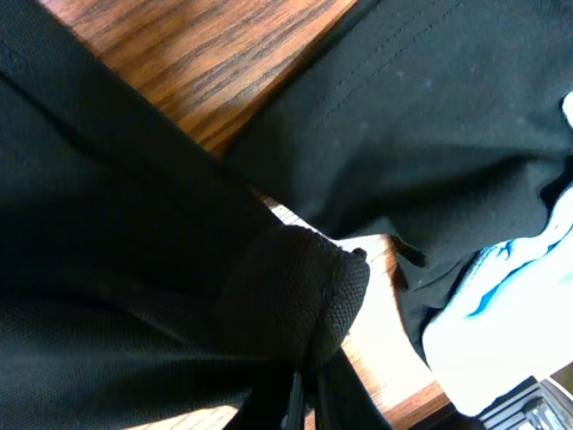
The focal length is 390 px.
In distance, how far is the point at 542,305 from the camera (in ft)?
0.692

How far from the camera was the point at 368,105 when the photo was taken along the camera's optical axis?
0.141m

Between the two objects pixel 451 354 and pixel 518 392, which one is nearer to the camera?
pixel 451 354

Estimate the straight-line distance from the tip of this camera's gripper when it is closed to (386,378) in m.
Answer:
0.180

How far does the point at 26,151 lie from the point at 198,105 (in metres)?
0.055

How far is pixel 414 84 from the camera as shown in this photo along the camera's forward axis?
0.140 m

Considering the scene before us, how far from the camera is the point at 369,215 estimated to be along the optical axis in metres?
0.162

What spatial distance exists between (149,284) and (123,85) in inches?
2.92

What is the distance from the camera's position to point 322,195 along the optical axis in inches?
6.14

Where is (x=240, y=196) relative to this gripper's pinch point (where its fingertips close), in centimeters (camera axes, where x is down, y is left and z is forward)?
(-4.1, 2.2, 5.0)

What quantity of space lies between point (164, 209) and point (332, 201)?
2.57 inches

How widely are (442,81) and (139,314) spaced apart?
0.469 feet

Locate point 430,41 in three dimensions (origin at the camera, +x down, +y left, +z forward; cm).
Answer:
(-6.1, -5.1, 13.3)

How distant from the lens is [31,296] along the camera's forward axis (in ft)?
0.473

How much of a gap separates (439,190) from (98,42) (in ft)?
0.441

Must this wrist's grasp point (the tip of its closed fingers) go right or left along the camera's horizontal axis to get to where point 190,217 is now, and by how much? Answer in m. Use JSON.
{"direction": "left", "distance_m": 0.041}

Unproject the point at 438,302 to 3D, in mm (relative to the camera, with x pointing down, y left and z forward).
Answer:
(46, -80, 199)

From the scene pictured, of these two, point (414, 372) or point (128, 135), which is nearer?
point (128, 135)

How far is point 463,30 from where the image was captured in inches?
5.25

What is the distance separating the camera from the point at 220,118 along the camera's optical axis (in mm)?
133

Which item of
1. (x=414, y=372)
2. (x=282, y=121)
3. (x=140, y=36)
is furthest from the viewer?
(x=414, y=372)

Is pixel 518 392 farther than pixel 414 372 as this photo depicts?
Yes

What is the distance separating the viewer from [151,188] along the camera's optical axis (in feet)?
0.452

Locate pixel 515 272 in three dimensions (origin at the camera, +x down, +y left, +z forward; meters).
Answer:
(0.030, -0.119, 0.193)

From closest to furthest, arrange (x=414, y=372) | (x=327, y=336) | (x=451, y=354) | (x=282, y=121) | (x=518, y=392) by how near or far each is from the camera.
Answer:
(x=327, y=336) < (x=282, y=121) < (x=451, y=354) < (x=414, y=372) < (x=518, y=392)

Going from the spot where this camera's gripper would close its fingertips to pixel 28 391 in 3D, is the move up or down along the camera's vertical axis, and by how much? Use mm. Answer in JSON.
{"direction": "down", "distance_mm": 31}

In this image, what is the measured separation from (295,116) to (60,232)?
9.3 cm
